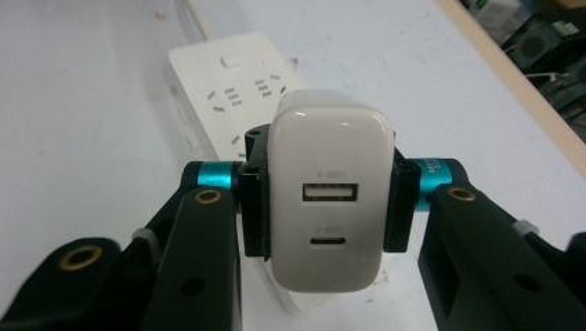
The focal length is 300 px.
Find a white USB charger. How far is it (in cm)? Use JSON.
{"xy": [325, 138], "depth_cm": 8.1}
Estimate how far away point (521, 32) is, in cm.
133.0
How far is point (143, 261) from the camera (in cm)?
6.8
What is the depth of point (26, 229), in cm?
18.4
